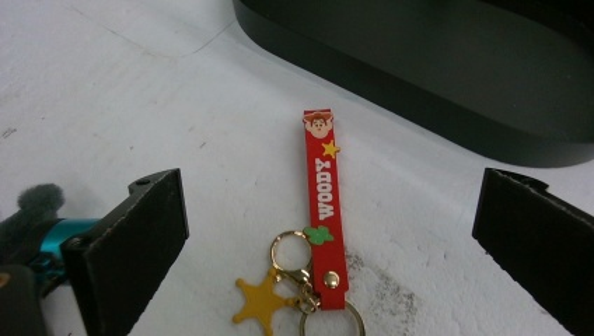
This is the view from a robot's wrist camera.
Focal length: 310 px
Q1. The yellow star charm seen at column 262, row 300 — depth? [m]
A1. 0.146

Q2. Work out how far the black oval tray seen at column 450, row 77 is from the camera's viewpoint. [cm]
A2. 20.4

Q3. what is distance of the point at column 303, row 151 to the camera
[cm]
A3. 18.3

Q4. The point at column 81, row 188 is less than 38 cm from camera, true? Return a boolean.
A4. true

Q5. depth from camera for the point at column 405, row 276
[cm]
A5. 15.1

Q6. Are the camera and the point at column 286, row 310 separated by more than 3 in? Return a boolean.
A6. true

